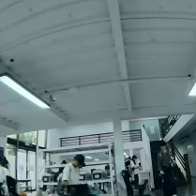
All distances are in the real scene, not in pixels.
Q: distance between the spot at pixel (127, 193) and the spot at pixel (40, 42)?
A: Roughly 3.29 metres.
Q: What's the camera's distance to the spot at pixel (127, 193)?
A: It's roughly 2.69 metres from the lens.
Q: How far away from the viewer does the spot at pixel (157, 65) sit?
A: It's about 2.32 metres away.
